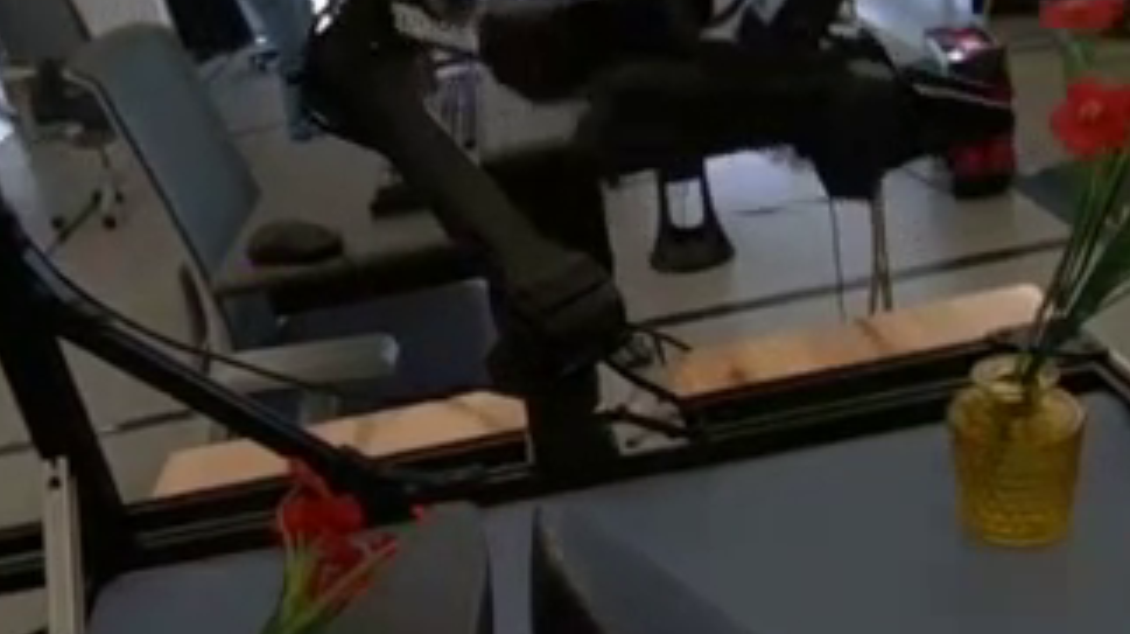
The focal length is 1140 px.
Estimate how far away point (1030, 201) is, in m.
3.166
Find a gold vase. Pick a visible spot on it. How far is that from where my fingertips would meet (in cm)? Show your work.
Where the fingertips would meet: at (515, 550), depth ≈ 10.9 cm
Gold vase: at (1012, 422), depth ≈ 64.9 cm
Ahead = object depth − fingertip depth = 64.9 − 10.9 = 54.0 cm
Right of the fingertips ≈ 33.8 cm
Down from the fingertips ≈ 1.9 cm
Distance = √(ahead² + right² + down²) = √(54.0² + 33.8² + 1.9²) = 63.7 cm
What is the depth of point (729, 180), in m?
3.761
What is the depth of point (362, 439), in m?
0.960
